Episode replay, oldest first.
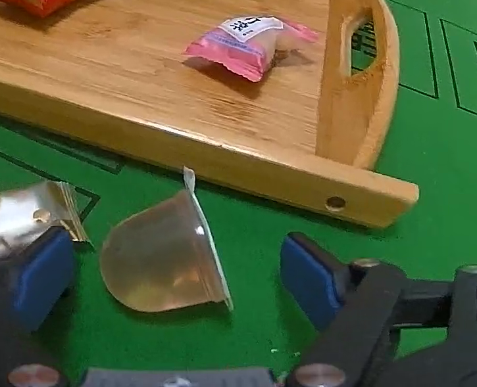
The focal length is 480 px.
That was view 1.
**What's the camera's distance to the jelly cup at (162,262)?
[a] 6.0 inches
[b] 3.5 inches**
[a] 6.0 inches

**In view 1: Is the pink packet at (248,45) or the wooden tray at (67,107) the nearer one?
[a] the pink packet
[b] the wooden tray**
[b] the wooden tray

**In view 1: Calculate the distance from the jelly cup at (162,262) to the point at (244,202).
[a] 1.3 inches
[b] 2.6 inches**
[b] 2.6 inches

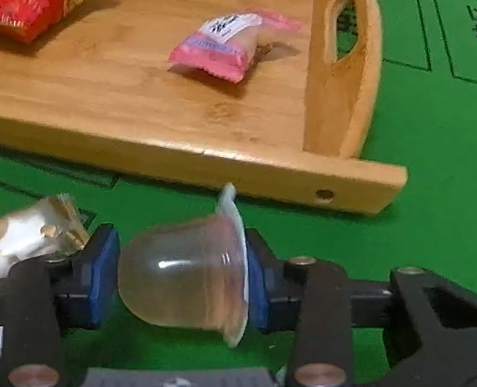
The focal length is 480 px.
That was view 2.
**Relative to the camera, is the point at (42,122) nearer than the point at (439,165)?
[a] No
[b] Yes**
[b] Yes

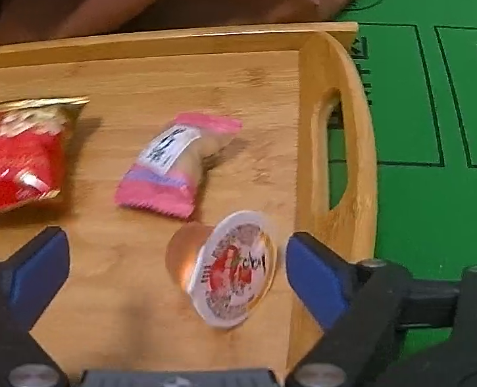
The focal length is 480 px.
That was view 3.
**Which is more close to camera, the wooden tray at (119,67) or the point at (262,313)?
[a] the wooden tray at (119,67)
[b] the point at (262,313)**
[b] the point at (262,313)

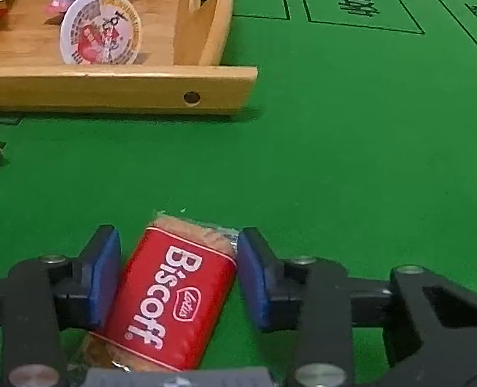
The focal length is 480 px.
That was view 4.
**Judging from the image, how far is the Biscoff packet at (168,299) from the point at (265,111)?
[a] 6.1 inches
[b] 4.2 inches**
[a] 6.1 inches

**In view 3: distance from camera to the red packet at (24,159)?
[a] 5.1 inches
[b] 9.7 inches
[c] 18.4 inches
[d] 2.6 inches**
[b] 9.7 inches

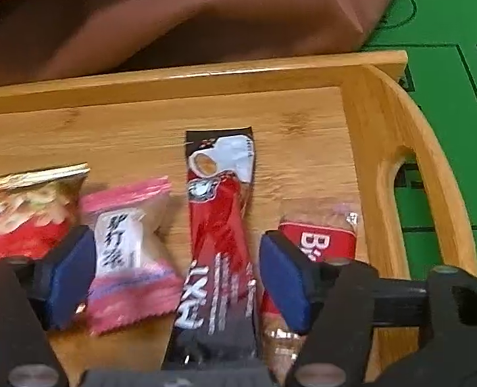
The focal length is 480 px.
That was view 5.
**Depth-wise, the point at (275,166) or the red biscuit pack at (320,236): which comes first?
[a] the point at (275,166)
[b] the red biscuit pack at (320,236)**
[b] the red biscuit pack at (320,236)

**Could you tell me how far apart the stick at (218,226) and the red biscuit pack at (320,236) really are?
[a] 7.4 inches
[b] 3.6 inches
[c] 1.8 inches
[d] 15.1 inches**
[c] 1.8 inches

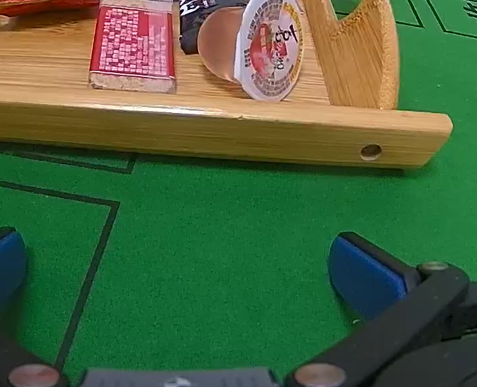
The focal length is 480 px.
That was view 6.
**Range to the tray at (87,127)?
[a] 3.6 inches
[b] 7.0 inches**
[b] 7.0 inches

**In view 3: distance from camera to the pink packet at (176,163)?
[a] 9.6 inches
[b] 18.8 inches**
[a] 9.6 inches

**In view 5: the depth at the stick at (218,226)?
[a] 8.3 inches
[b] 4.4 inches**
[a] 8.3 inches

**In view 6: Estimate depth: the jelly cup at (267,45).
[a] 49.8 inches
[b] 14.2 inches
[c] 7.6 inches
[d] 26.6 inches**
[c] 7.6 inches

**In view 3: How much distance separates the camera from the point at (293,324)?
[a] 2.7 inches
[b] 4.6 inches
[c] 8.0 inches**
[c] 8.0 inches

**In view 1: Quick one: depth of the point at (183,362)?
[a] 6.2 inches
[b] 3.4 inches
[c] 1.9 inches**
[a] 6.2 inches

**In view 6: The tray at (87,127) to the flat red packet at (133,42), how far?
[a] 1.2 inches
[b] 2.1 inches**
[b] 2.1 inches

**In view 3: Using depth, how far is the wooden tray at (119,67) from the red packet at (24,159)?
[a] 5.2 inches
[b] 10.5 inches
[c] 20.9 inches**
[a] 5.2 inches

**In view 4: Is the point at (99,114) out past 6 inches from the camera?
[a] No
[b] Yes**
[b] Yes

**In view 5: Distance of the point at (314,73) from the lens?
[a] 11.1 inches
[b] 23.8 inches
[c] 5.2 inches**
[a] 11.1 inches

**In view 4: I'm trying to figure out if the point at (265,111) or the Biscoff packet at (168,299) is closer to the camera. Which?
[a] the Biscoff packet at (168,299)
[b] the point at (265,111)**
[a] the Biscoff packet at (168,299)

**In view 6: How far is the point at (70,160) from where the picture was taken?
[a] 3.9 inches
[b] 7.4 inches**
[b] 7.4 inches

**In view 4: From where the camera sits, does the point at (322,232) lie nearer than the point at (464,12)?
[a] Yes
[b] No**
[a] Yes

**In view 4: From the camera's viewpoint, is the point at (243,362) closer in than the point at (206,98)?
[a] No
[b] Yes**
[b] Yes

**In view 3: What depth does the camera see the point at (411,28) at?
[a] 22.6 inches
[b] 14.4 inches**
[b] 14.4 inches

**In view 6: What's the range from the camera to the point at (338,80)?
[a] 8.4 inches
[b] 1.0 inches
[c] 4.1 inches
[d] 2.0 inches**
[a] 8.4 inches

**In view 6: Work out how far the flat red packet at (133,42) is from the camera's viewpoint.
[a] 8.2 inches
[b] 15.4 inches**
[a] 8.2 inches

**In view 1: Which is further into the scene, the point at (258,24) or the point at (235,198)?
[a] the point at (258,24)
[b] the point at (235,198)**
[a] the point at (258,24)

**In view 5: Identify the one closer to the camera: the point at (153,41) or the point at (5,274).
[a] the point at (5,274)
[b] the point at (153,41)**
[a] the point at (5,274)

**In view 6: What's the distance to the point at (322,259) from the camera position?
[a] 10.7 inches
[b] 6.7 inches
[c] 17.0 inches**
[b] 6.7 inches

